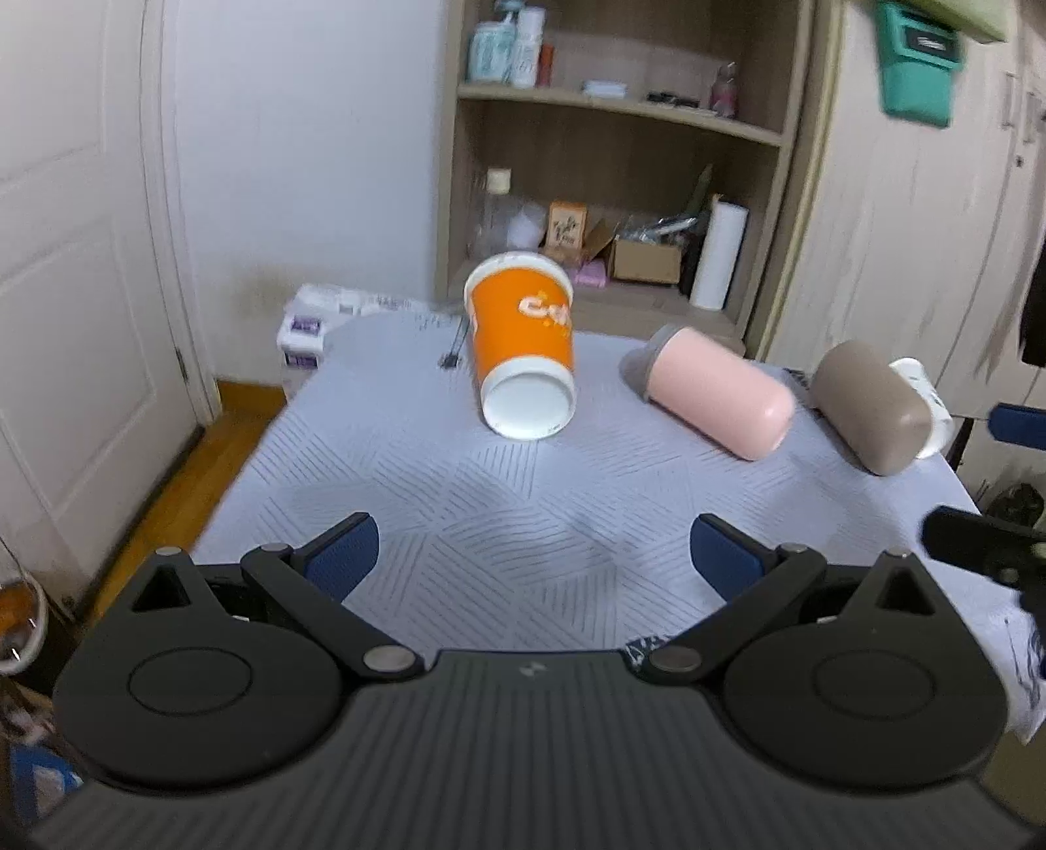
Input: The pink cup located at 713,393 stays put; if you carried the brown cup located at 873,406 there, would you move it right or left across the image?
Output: left
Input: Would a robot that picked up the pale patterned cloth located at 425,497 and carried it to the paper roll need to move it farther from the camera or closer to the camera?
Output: farther
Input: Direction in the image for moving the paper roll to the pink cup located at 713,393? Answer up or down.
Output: down
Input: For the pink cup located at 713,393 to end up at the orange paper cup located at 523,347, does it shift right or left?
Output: left
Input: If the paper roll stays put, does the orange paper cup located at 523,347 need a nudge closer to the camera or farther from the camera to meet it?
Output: farther
